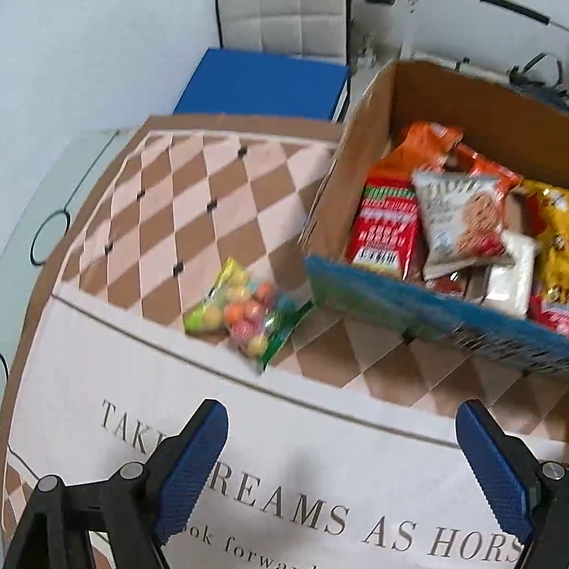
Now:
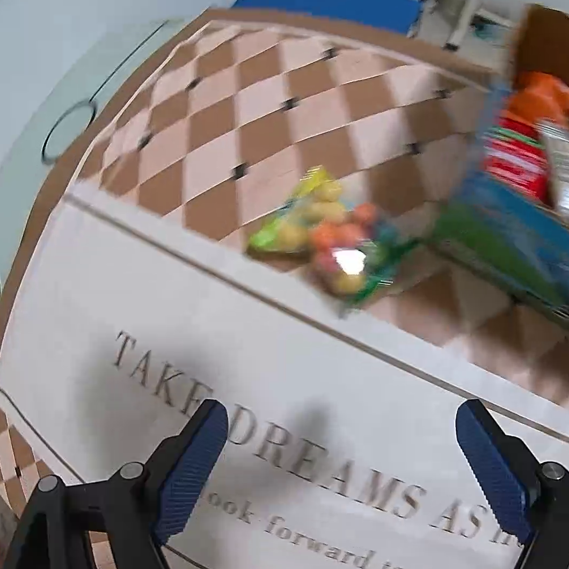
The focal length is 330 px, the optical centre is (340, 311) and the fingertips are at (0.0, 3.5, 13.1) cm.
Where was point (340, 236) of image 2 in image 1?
[243, 312]
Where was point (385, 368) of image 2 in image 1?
[301, 411]
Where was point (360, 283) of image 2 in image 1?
[263, 346]
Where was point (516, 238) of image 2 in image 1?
[371, 297]
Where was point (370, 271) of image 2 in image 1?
[268, 336]
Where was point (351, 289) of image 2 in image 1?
[257, 352]
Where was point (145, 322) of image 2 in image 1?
[120, 392]
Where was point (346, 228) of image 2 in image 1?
[248, 305]
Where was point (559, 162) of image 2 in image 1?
[428, 206]
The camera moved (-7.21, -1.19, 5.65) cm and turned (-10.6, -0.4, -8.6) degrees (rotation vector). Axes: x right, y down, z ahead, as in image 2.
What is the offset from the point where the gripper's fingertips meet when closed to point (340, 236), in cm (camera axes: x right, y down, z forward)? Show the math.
Same point in image 1: (243, 312)
Lens distortion: small
With the camera's turn undone = (243, 312) rotated by (10.6, 0.4, 8.6) degrees = (249, 236)
Parallax in x = 249 − 340 = -91 px
Pixels from centre = 249 − 340 = -91 px
Depth = (focal length × move right − pixels from centre × move ahead) / parallax = (330 × (-7.21) − (-91) × 5.65) / (-91) = (-2379.3 − (-514.15)) / (-91) = -1865.15 / (-91) = 20.5 cm
Right of the camera = (x − centre x) × depth / focal length = (340 − 340) × 20.5 / 330 = 0.0 cm
Down from the camera = (y − centre y) × depth / focal length = (236 − 311) × 20.5 / 330 = -4.7 cm
Offset = (right, down, depth) − fingertips = (0.0, -4.7, 20.5) − (0.0, 3.5, 13.1) = (0.0, -8.2, 7.4) cm
Is that point where the fingertips would close? no
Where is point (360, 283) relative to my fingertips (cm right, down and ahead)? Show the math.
Same point in image 1: (263, 346)
Lens distortion: small
With the camera's turn undone = (263, 346) rotated by (10.6, 0.4, 8.6) degrees = (266, 273)
Parallax in x = 266 − 360 = -94 px
Pixels from centre = 266 − 340 = -74 px
Depth = (focal length × move right − pixels from centre × move ahead) / parallax = (330 × (-7.21) − (-74) × 5.65) / (-94) = (-2379.3 − (-418.1)) / (-94) = -1961.2 / (-94) = 20.9 cm
Right of the camera = (x − centre x) × depth / focal length = (360 − 340) × 20.9 / 330 = 1.3 cm
Down from the camera = (y − centre y) × depth / focal length = (283 − 311) × 20.9 / 330 = -1.8 cm
Offset = (right, down, depth) − fingertips = (1.3, -1.8, 20.9) − (0.0, 3.5, 13.1) = (1.3, -5.3, 7.8) cm
Is that point where the fingertips would close? no
